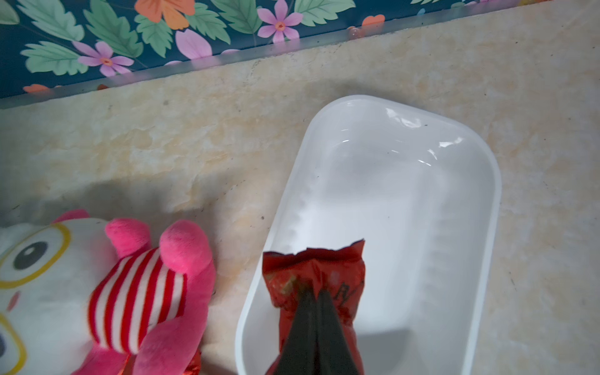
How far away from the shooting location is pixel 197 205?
247 millimetres

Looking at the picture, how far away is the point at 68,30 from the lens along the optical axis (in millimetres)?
251

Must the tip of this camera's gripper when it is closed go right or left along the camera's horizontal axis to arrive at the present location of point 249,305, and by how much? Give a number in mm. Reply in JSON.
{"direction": "left", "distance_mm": 42}

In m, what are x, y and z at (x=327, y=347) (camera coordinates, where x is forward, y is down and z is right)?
(0.062, 0.045, 0.007)

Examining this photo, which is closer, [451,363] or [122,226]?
[451,363]

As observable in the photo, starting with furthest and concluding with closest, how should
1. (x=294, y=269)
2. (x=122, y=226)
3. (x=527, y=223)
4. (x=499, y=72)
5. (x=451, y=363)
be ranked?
(x=499, y=72) > (x=527, y=223) > (x=122, y=226) > (x=451, y=363) > (x=294, y=269)

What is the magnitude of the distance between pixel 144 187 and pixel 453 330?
0.340 meters

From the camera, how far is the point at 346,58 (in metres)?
0.276

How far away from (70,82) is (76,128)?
7.8 centimetres

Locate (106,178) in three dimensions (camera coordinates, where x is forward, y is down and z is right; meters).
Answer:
(0.260, -0.007, -0.246)

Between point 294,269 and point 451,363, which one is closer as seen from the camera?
point 294,269

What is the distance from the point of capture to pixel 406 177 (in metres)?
0.234

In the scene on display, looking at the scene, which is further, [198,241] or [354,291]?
[198,241]

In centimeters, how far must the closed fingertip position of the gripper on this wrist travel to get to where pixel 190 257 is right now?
12.8

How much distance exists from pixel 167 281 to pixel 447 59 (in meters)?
0.382

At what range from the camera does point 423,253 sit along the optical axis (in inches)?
8.59

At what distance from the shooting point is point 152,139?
267 millimetres

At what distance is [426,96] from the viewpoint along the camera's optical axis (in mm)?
258

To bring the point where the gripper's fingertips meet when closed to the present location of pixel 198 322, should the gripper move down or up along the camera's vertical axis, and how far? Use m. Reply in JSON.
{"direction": "down", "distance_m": 0.059}

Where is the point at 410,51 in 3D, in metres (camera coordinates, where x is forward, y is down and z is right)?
(0.273, -0.161, 0.138)

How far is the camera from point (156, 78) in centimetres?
28.7

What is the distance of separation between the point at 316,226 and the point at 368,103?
126 mm

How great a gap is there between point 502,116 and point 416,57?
0.393 ft

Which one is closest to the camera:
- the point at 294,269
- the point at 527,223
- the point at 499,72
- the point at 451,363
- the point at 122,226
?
the point at 294,269

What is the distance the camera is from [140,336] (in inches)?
6.31

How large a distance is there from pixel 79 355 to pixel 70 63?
336 mm

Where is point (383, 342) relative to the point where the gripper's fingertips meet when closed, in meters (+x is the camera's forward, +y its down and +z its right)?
(0.108, 0.092, 0.076)
